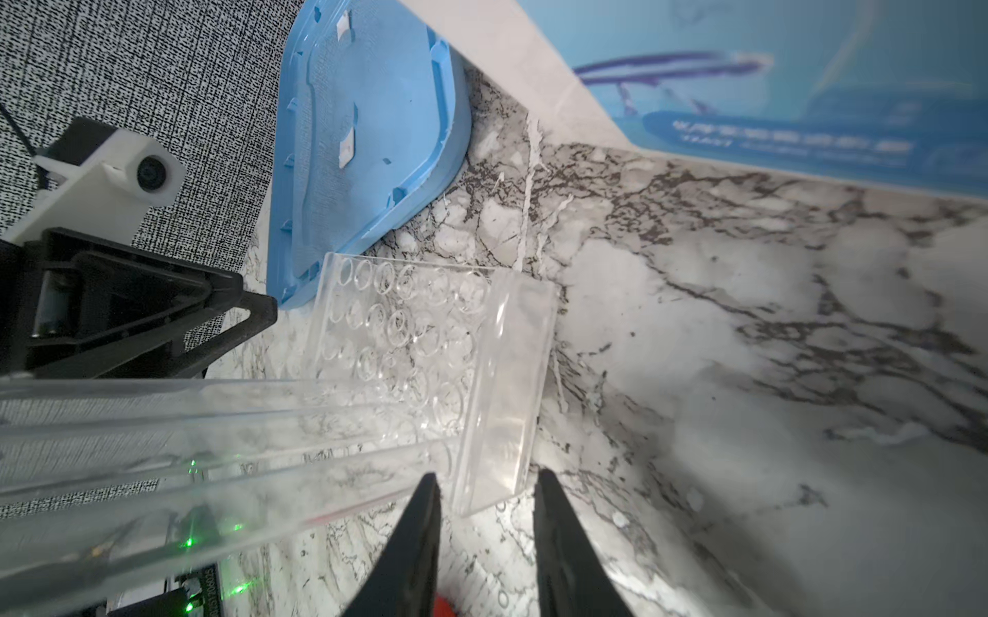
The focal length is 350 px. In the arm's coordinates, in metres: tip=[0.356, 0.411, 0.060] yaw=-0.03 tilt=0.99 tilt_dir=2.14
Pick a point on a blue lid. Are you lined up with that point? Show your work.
Blue lid: at (372, 135)
Spot straight below the gripper: (554, 471)
Gap right in the picture ≈ -0.126 m
Gap up in the picture ≈ 0.198 m
Picture right, in the arm's axes = (cos(yaw), sin(yaw)) = (cos(-0.03), sin(-0.03)) = (1.000, -0.030)
Picture up, in the arm's axes = (-sin(yaw), cos(yaw)) = (0.030, 1.000)
Move = gap right * picture right + gap up * picture up = -0.126 * (1.000, -0.030) + 0.198 * (0.030, 1.000) = (-0.120, 0.202) m
Target = tip + move = (0.356, 0.411) + (-0.120, 0.202) = (0.236, 0.613) m
Length of the move = sqrt((-0.120)^2 + 0.202^2) = 0.235 m
Lined up (within 0.02 m)? 0.235 >= 0.02, so no
